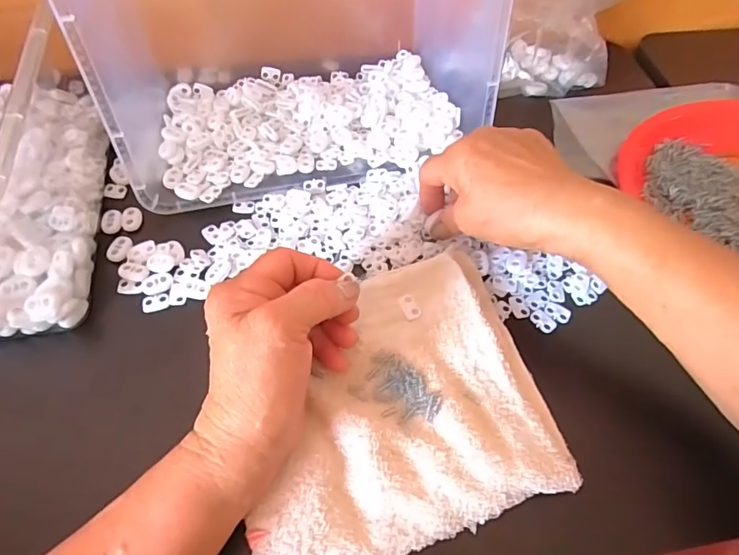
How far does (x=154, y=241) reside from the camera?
1.224 feet

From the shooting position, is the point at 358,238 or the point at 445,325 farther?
the point at 358,238

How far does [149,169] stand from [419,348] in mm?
285

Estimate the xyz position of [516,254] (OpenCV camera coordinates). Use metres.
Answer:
(0.115, -0.018, 0.376)

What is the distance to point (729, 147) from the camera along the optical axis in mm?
449

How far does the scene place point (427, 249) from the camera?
379mm

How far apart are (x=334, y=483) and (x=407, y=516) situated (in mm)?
44

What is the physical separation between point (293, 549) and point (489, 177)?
236 millimetres

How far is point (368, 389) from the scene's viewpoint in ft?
1.007

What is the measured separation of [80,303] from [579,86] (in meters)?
0.503

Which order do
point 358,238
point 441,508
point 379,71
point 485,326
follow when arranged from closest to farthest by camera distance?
point 441,508, point 485,326, point 358,238, point 379,71

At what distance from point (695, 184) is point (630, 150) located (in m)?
0.061

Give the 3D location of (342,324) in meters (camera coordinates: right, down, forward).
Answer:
(-0.017, 0.030, 0.307)

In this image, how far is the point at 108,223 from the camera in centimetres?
38.5

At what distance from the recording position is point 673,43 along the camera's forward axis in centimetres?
60.2

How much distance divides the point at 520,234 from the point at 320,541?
0.207 metres

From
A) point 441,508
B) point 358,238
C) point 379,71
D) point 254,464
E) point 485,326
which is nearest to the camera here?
point 254,464

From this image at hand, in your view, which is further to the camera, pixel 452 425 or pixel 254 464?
pixel 452 425

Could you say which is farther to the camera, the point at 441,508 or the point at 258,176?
the point at 258,176

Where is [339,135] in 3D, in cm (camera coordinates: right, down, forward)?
(-2.8, -12.9, 43.7)

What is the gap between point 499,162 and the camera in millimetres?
298

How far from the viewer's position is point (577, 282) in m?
0.369

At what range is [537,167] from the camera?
0.295 m
